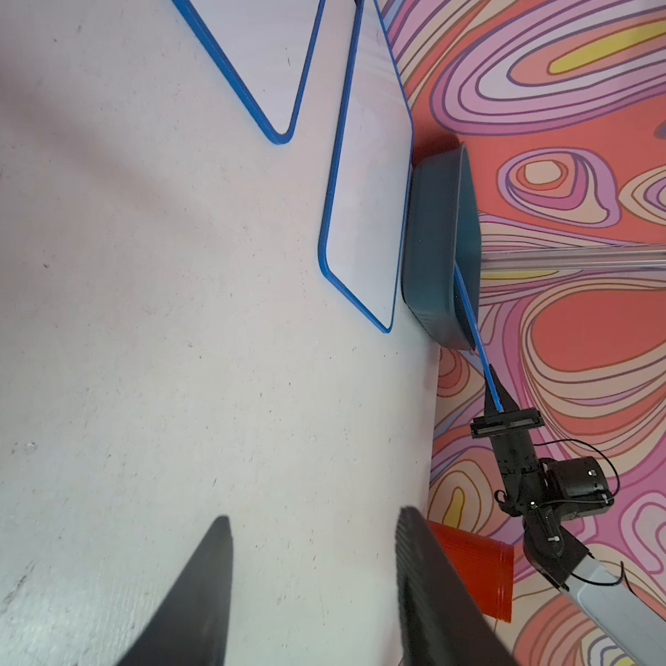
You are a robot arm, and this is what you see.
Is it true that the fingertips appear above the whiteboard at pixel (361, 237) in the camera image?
no
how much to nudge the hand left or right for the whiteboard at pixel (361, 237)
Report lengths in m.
right by 0.062
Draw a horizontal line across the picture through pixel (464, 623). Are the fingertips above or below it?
above
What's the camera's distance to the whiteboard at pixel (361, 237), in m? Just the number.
0.388
